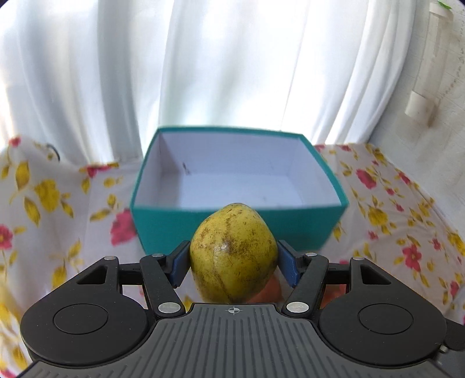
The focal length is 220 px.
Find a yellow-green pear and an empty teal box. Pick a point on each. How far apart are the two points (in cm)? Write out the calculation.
Yellow-green pear: at (232, 250), depth ≈ 11.3 cm
Empty teal box: at (232, 169), depth ≈ 46.7 cm
Gap in the image plane ≈ 7.9 cm
Depth gap = 46.7 − 11.3 = 35.4 cm
Distance = √(gap in the image plane² + depth gap²) = √(7.9² + 35.4²) = 36.3 cm
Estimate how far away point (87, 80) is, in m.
0.34
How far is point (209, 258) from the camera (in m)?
0.11
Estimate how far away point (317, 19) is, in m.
0.35
